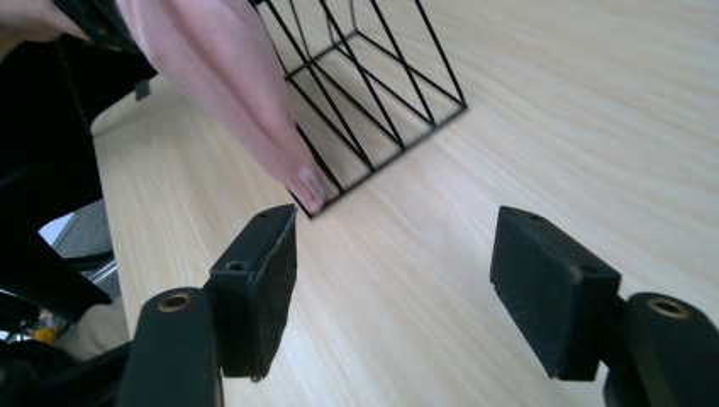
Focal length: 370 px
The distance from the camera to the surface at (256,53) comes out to twenty-one centimetres.
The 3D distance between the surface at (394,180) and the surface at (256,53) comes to fourteen centimetres.
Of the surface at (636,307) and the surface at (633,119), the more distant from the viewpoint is the surface at (633,119).
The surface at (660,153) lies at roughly twenty-four centimetres from the camera.
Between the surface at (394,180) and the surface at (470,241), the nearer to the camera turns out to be the surface at (470,241).
